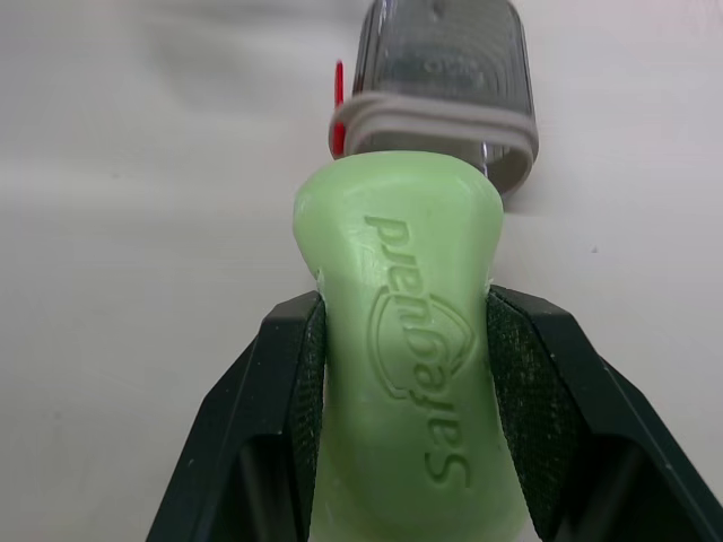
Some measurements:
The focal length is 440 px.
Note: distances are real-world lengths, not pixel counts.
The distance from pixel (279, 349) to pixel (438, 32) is 138 mm.
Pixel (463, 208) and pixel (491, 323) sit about 26 mm from each other.
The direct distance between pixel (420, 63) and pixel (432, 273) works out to 90 mm.
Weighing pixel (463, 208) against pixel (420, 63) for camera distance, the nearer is pixel (463, 208).
